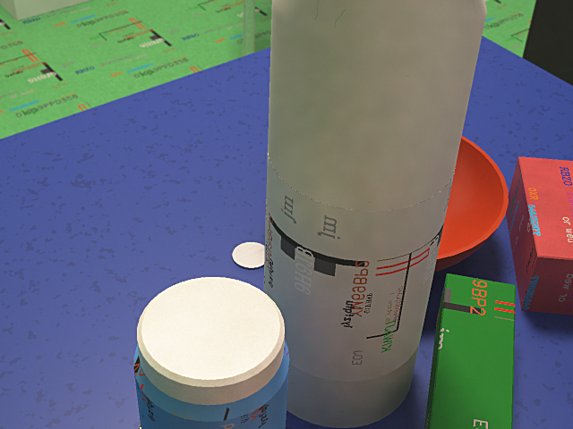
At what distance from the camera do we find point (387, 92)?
1.104 ft

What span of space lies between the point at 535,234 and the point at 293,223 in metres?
0.201

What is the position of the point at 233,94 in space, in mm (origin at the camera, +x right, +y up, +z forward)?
(-44, 101, 728)

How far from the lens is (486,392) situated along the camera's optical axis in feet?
1.472

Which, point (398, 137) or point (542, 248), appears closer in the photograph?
point (398, 137)

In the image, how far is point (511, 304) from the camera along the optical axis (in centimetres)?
49.8

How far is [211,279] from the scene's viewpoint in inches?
14.68

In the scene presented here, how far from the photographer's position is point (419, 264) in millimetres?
411

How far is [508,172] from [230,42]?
82.40 inches

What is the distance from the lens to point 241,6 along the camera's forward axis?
9.338ft

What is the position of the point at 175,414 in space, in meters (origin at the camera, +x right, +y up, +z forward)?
(-0.044, -0.079, 0.343)

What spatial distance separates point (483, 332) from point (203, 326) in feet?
0.632

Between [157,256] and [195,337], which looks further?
[157,256]

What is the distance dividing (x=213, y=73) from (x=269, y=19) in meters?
2.098

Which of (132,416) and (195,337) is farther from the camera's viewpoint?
(132,416)

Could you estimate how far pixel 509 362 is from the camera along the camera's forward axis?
1.525ft

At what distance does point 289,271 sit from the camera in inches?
16.44
